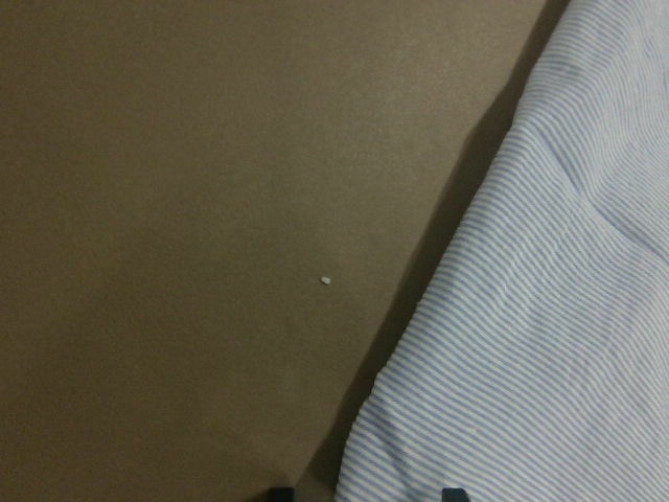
what is distance of the surface at (591, 443) to the camera
Answer in a sentence.
Answer: The camera is separated from the surface at (591, 443) by 7.6 inches.
what is distance between the surface at (68, 113) and the surface at (564, 154)
Answer in a sentence.
Answer: The surface at (68, 113) and the surface at (564, 154) sit about 6.5 inches from each other.
For the surface at (228, 305) and the surface at (64, 146), whose distance to the camera is larger? Answer in a sentence.
Answer: Measured from the camera, the farther of the surface at (228, 305) and the surface at (64, 146) is the surface at (228, 305).
Okay, how far behind the surface at (128, 155) does the surface at (473, 414) sit? Answer in a sentence.
Answer: The distance from the camera to the surface at (473, 414) exceeds that to the surface at (128, 155) by 1.9 inches.
Along the camera's depth axis, how much farther is the surface at (564, 154) than the surface at (68, 113)? Answer in a sentence.
Answer: The front-to-back separation from the surface at (68, 113) back to the surface at (564, 154) is 2.8 inches.
Give the 3D distance separating the surface at (228, 305) and the surface at (128, 155). Answer in a sentence.
Answer: The vector from the surface at (228, 305) to the surface at (128, 155) has a length of 1.8 inches.
